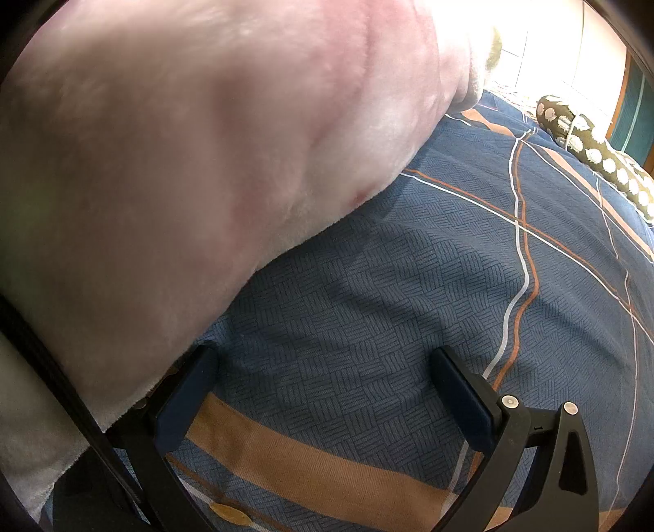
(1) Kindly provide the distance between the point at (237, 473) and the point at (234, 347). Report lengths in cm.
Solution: My estimate is 5.3 centimetres.
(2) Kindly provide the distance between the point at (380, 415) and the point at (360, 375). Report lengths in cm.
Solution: My estimate is 1.8 centimetres.
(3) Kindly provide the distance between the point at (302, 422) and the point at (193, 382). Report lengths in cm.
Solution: My estimate is 4.2 centimetres.
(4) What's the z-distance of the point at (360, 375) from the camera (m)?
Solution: 0.091 metres from the camera.
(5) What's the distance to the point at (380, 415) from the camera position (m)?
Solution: Maybe 0.082 metres.
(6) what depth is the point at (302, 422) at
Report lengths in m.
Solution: I'd estimate 0.081 metres.
